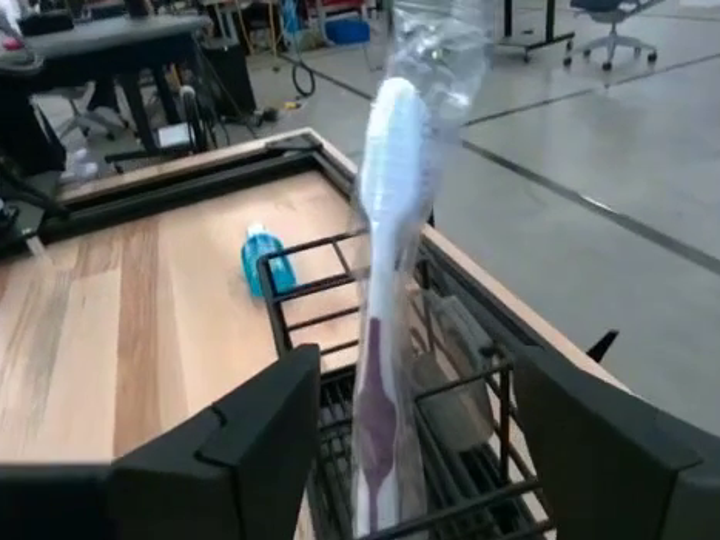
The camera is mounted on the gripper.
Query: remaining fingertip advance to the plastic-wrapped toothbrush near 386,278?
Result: 0.6 in
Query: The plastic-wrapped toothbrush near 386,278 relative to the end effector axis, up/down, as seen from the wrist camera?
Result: up by 0.6 in
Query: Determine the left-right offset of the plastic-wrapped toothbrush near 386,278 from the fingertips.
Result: left by 0.3 in
